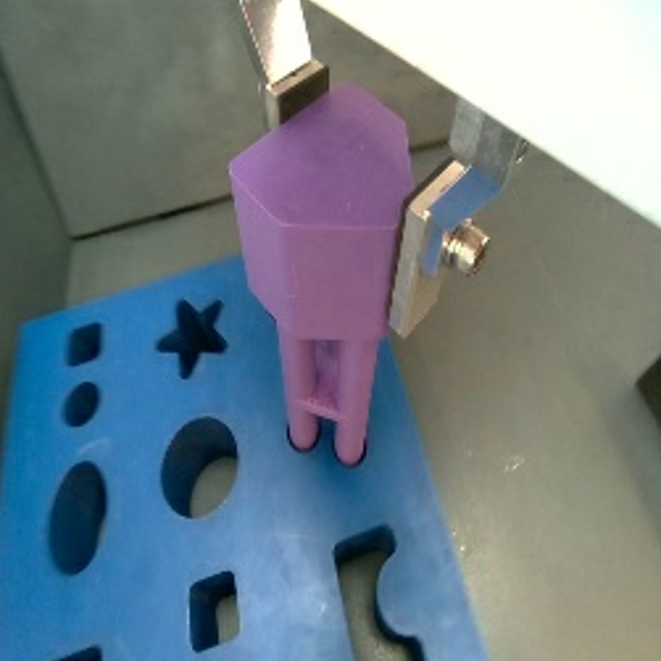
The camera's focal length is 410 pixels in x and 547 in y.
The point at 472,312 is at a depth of 12.5 inches.
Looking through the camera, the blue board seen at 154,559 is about 8.1 inches away.
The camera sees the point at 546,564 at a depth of 9.5 inches.
